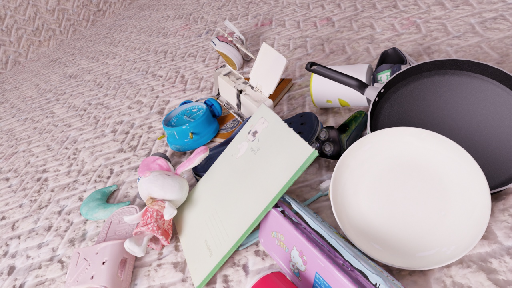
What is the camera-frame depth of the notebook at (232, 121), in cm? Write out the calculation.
Opposite edges: (210, 140), (291, 86)
Real span parallel to the image plane ≈ 22.2 cm
Span in pixels = √((291 − 210)² + (140 − 86)²) = 97 px
Focal length ≈ 370 px
Depth = focal length × real span / span in pixels = 370 × 22.2 / 97 = 84.7 cm
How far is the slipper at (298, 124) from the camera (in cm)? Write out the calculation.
Opposite edges: (192, 168), (322, 125)
Real span parallel to the image plane ≈ 24.3 cm
Span in pixels = √((322 − 192)² + (168 − 125)²) = 137 px
Depth = focal length × real span / span in pixels = 370 × 24.3 / 137 = 65.6 cm
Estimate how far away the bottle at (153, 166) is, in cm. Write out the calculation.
Opposite edges: (136, 195), (171, 163)
Real span parallel to the image plane ≈ 9.3 cm
Span in pixels = √((171 − 136)² + (195 − 163)²) = 47 px
Depth = focal length × real span / span in pixels = 370 × 9.3 / 47 = 73.2 cm
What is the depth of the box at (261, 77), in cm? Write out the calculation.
Opposite edges: (217, 100), (286, 61)
Real span parallel to the image plane ≈ 15.2 cm
Span in pixels = √((286 − 217)² + (100 − 61)²) = 79 px
Depth = focal length × real span / span in pixels = 370 × 15.2 / 79 = 71.2 cm
